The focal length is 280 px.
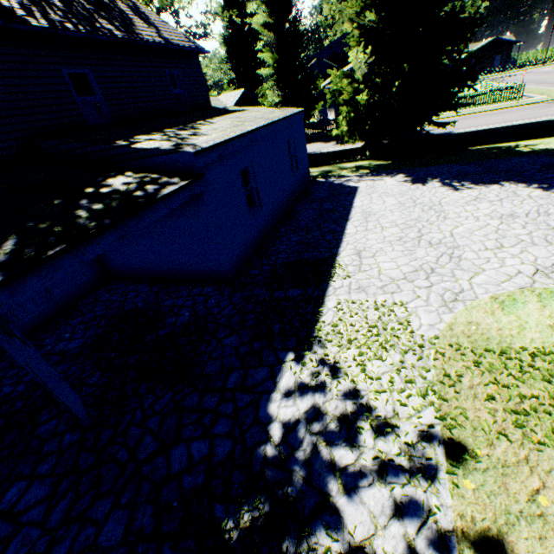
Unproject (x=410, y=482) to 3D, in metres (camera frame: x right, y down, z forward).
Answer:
(1.57, 2.42, 3.26)

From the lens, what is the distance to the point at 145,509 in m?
3.58

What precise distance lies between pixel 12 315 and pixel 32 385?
2.66 m

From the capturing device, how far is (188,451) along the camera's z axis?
4.10 metres

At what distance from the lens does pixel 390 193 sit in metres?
11.5

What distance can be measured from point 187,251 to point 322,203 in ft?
21.4

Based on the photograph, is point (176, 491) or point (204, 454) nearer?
point (176, 491)

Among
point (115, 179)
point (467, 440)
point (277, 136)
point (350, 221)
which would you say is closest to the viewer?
point (467, 440)

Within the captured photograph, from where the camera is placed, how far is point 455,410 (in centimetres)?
387

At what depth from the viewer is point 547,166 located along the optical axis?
10.7 metres

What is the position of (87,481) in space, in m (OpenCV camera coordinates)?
(-2.74, 2.96, 4.01)

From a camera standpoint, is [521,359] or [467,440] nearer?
[467,440]

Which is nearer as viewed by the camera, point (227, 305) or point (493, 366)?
point (493, 366)

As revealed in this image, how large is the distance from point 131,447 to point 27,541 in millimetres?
1401

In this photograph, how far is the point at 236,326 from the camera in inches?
246

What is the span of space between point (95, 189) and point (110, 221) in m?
1.86

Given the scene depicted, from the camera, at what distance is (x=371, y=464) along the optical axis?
11.5ft

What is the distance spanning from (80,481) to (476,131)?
66.9 ft

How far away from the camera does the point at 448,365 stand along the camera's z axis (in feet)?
14.5

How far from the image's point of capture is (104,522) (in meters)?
3.54

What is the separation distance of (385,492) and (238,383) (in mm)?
2661

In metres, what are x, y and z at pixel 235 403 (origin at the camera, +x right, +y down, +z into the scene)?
(-0.69, 2.11, 4.62)

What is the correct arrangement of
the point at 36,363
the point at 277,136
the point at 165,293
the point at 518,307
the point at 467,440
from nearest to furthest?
1. the point at 467,440
2. the point at 36,363
3. the point at 518,307
4. the point at 165,293
5. the point at 277,136
